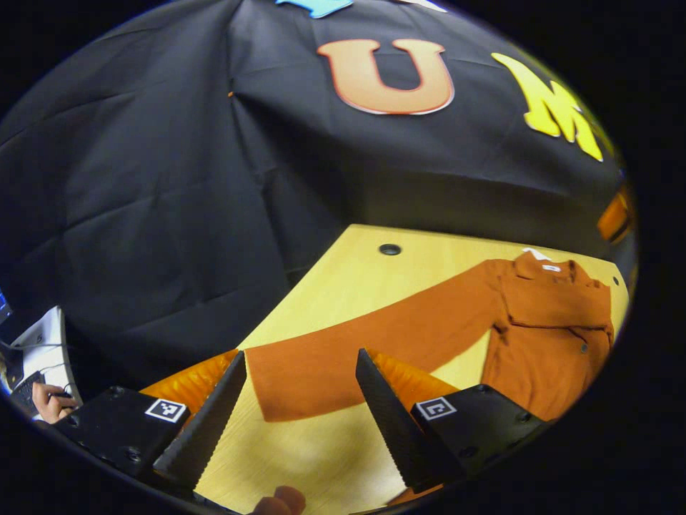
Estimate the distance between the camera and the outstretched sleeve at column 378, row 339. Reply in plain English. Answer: The distance from the camera to the outstretched sleeve at column 378, row 339 comes out to 28.3cm.
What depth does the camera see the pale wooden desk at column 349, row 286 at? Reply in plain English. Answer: As far as I can tell, the pale wooden desk at column 349, row 286 is 40.6cm from the camera.
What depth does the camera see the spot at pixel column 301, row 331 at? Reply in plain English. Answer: Along the camera's viewing axis, the spot at pixel column 301, row 331 is 30.0cm out.
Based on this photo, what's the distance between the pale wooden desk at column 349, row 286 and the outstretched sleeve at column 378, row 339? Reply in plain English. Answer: The distance separating the pale wooden desk at column 349, row 286 and the outstretched sleeve at column 378, row 339 is roughly 14.3cm.
